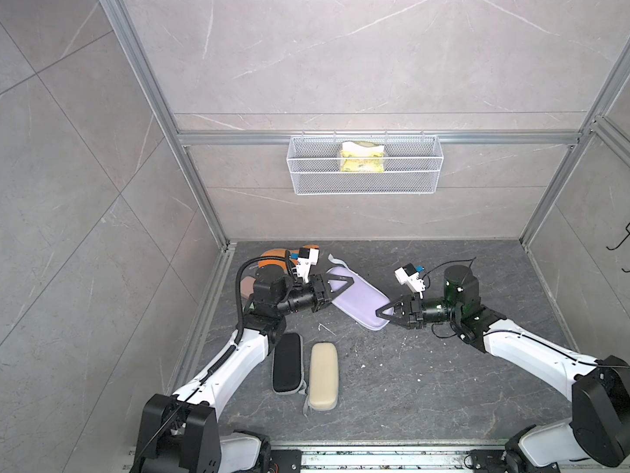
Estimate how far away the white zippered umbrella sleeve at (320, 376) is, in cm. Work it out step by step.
Opposite edges: (320, 342), (320, 411)
Real size: about 18.2 cm
Size in pixels = 411 - 342 = 69 px
Focal length: about 320 px
Depth = focal length * real size / size in pixels = 320 * 18.2 / 69 = 84.4 cm
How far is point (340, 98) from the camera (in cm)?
86.0
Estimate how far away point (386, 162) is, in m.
0.894
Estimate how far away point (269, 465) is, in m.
0.695
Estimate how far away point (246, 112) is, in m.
0.889
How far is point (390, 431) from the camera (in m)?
0.808
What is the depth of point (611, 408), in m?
0.432
